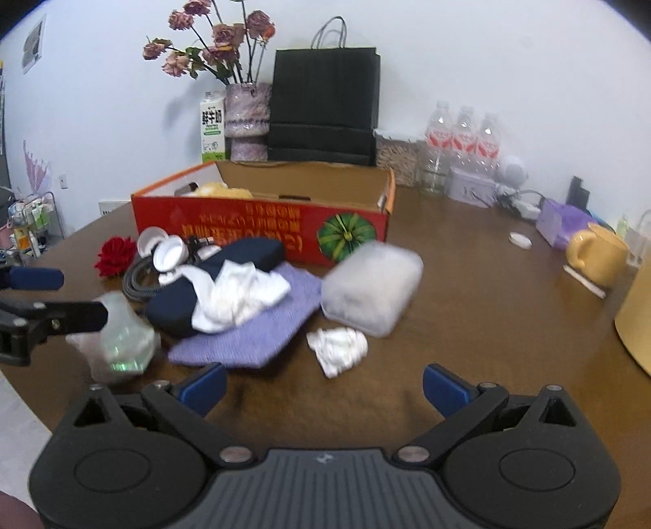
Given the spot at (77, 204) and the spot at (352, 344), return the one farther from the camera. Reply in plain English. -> Ranking the spot at (77, 204) and the spot at (352, 344) by depth, the farther comes out as the spot at (77, 204).
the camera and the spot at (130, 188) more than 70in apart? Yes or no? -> no
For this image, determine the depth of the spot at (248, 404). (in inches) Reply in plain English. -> The spot at (248, 404) is at a depth of 7.1in.
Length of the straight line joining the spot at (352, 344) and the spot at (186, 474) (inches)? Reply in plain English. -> As the crow flies, the spot at (352, 344) to the spot at (186, 474) is 6.7in.
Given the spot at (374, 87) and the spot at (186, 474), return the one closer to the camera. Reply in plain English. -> Measured from the camera, the closer of the spot at (374, 87) and the spot at (186, 474) is the spot at (186, 474).
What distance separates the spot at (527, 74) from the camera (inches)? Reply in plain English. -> The spot at (527, 74) appears at a camera distance of 18.7in.
